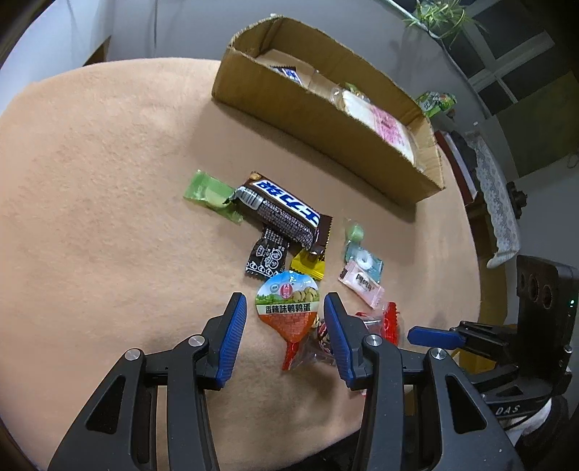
please estimate depth for the point at (443, 89)
Measure in millimeters.

575 millimeters

Please determine whether the point at (290, 65) is closer to the camera than the point at (321, 415).

No

From where the camera sits, does the point at (264, 378) lie nearer than the point at (352, 403)?

Yes

Find the depth of the point at (122, 215). Measure in millimeters.

120 millimeters

What's the camera's distance to the point at (432, 88) in millimeters?

588 millimeters

